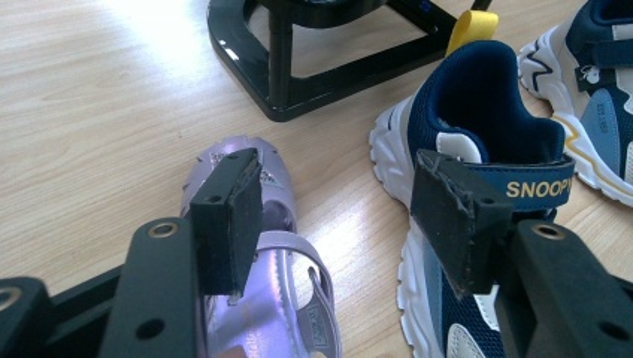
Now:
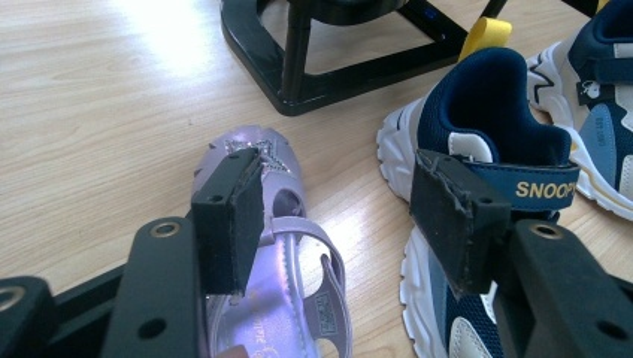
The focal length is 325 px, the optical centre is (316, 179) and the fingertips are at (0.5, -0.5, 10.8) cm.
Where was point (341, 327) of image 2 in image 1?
[331, 340]
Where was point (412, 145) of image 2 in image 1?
[404, 146]
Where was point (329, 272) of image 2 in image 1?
[315, 286]
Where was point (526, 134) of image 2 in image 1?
[516, 131]
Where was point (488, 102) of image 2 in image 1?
[479, 97]
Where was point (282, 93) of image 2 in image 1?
[271, 99]
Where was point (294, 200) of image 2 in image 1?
[285, 210]
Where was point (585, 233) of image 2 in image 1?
[591, 224]
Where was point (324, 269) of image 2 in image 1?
[312, 282]
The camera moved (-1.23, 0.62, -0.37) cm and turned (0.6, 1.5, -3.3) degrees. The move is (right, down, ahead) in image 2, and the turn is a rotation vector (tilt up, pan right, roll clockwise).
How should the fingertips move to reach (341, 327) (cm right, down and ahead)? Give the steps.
In image 1: (331, 340)
Lens distortion: small
Corrected for the turn = (331, 340) rotated by (-0.6, -1.5, 3.3) degrees = (313, 345)
Disparity in x = 313 - 341 = -28 px
Pixels from centre = 313 - 316 = -3 px
Depth = (focal length · move right - pixels from centre · move ahead) / disparity = (325 · (-1.23) - (-3) · (-0.37)) / (-28) = (-399.75 - 1.11) / (-28) = -400.86 / (-28) = 14.3 cm
Right of the camera = (x - centre x) · depth / focal length = (341 - 316) · 14.3 / 325 = 1.1 cm
Down from the camera = (y - centre y) · depth / focal length = (327 - 179) · 14.3 / 325 = 6.5 cm
From the fingertips = (right, down, depth) - fingertips = (1.1, 6.5, 14.3) - (0.5, -0.5, 10.8) = (0.6, 7.0, 3.5) cm
If I closed now, would that point be between the fingertips? no
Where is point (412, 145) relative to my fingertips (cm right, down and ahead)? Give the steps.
In image 1: (404, 146)
Lens distortion: small
Corrected for the turn = (404, 146) rotated by (-0.6, -1.5, 3.3) degrees = (396, 154)
Disparity in x = 396 - 412 = -16 px
Pixels from centre = 396 - 316 = 80 px
Depth = (focal length · move right - pixels from centre · move ahead) / disparity = (325 · (-1.23) - 80 · (-0.37)) / (-16) = (-399.75 - (-29.6)) / (-16) = -370.15 / (-16) = 23.1 cm
Right of the camera = (x - centre x) · depth / focal length = (412 - 316) · 23.1 / 325 = 6.8 cm
Down from the camera = (y - centre y) · depth / focal length = (145 - 179) · 23.1 / 325 = -2.4 cm
From the fingertips = (right, down, depth) - fingertips = (6.8, -2.4, 23.1) - (0.5, -0.5, 10.8) = (6.3, -1.9, 12.3) cm
If I closed now, would that point be between the fingertips? no
